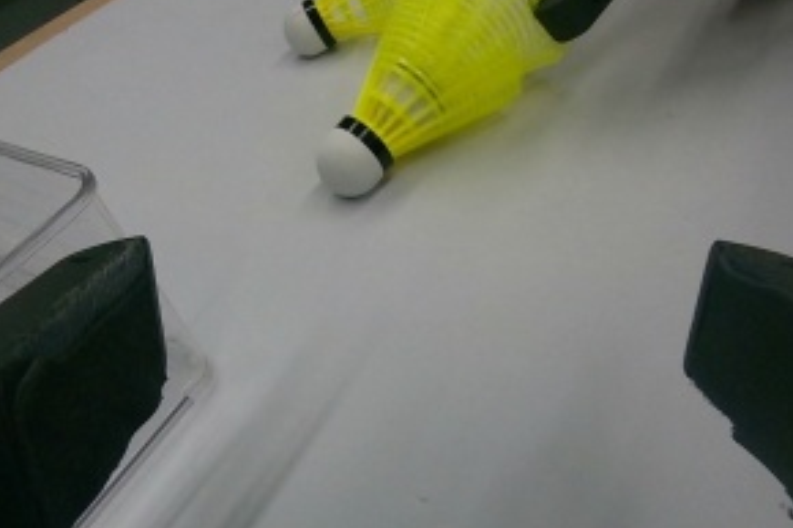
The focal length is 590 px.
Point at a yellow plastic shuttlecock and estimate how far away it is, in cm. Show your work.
Position in the image: (466, 42)
Endpoints: (396, 7), (467, 121)
Span in pixels = sqrt((467 - 396)**2 + (121 - 7)**2) = 134 px
Physical span ~ 5.2 cm
Depth = focal length * physical span / span in pixels = 590 * 5.2 / 134 = 22.9 cm
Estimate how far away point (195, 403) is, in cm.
18.4
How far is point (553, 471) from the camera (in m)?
0.148
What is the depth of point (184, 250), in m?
0.235
